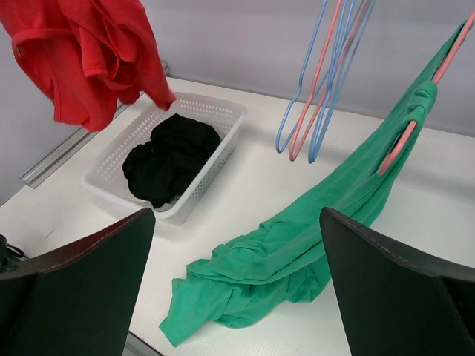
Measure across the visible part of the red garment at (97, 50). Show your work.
Physical size ≈ 17.5 cm
Edges: (28, 74), (152, 32)
Size in pixels = √((152 − 28)² + (74 − 32)²) = 131 px
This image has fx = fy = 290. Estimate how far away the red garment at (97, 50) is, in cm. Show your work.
Distance from the camera = focal length × physical size / size in pixels = 290 × 17.5 / 131 = 38.7 cm
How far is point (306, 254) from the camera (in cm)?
33.7
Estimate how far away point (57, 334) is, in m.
0.07
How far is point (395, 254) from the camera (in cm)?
8.7
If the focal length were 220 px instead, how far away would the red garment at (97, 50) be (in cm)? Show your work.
Distance from the camera = focal length × physical size / size in pixels = 220 × 17.5 / 131 = 29.4 cm
